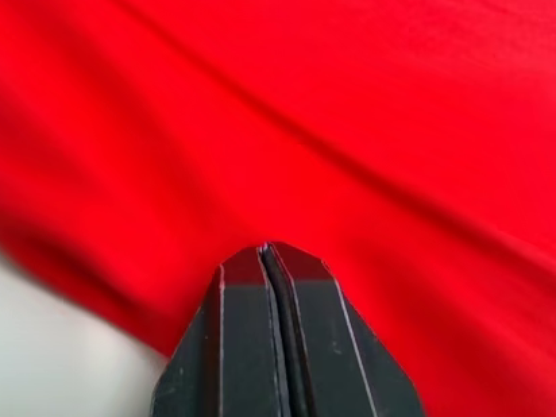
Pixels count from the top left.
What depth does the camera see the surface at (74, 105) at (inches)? The depth of the surface at (74, 105) is 4.2 inches.
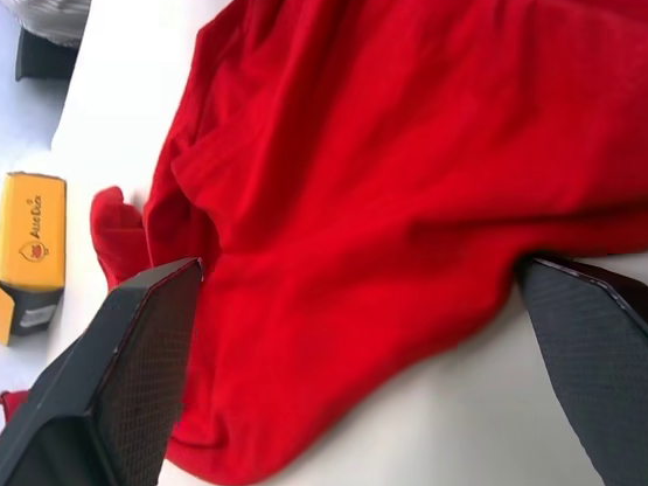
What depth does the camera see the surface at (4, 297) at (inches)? The depth of the surface at (4, 297) is 21.4 inches.
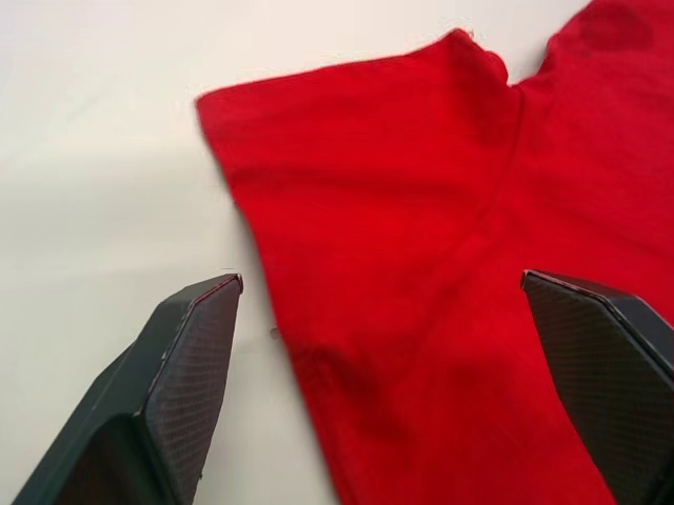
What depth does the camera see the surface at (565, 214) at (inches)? The depth of the surface at (565, 214) is 6.2 inches.
